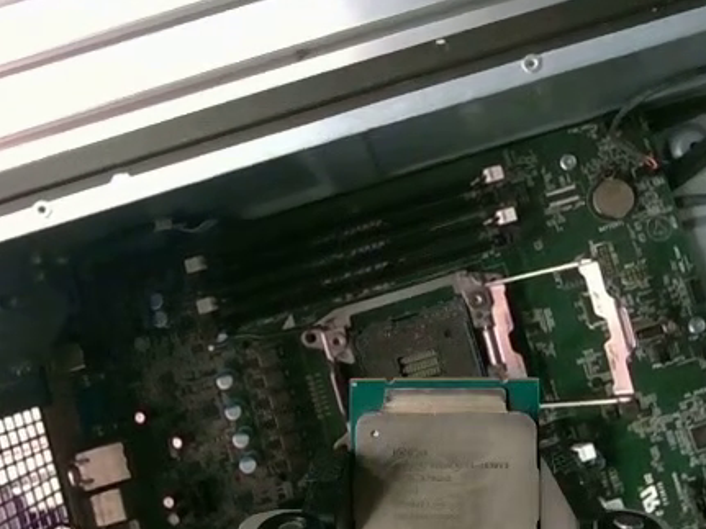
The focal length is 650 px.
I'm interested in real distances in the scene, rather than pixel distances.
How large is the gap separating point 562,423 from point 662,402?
50 mm

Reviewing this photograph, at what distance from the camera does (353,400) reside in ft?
0.513

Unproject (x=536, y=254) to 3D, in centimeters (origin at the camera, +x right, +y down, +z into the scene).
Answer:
(9.0, -0.5, 31.4)

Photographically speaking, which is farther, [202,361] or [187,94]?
[187,94]

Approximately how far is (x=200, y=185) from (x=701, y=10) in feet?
0.585

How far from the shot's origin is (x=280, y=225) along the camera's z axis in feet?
1.073

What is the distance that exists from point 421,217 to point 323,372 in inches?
3.53

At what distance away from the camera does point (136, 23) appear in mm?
364

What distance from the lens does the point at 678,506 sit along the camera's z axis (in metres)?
0.305

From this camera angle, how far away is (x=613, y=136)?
12.00 inches

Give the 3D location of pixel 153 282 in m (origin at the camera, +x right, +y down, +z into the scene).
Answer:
(-0.098, 0.009, 0.332)

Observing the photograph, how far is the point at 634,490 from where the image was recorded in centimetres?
30.7

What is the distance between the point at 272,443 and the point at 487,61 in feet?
0.730

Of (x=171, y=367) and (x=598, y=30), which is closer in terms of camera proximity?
(x=598, y=30)

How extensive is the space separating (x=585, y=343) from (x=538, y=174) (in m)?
0.086

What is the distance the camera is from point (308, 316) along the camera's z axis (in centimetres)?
32.5

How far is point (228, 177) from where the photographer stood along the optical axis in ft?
0.819

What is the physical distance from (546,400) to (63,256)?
0.742 feet

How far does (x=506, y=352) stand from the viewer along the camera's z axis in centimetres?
30.4

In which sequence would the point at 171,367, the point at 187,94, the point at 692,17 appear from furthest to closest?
1. the point at 187,94
2. the point at 171,367
3. the point at 692,17

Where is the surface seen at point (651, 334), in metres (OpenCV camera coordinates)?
(0.139, 0.033, 0.295)

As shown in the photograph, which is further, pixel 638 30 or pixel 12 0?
pixel 12 0

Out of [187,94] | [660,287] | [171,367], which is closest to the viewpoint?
[660,287]
